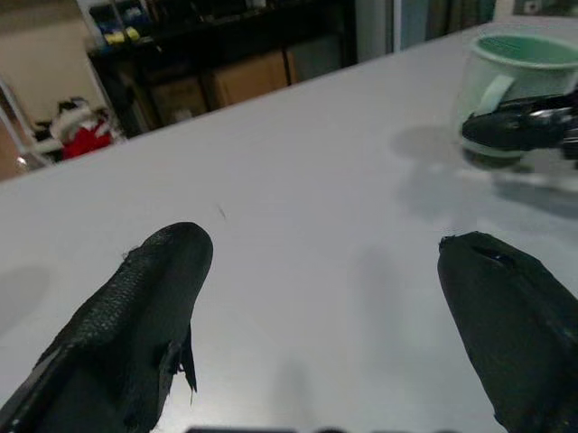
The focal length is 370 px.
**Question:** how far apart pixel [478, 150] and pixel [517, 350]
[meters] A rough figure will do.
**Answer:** 0.30 meters.

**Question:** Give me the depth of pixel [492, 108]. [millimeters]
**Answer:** 283 millimeters.

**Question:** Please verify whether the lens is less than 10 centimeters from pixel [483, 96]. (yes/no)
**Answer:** No.

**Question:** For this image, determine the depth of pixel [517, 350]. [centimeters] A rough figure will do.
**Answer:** 7 centimeters.

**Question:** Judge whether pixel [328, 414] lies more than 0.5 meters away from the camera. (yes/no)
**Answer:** No.

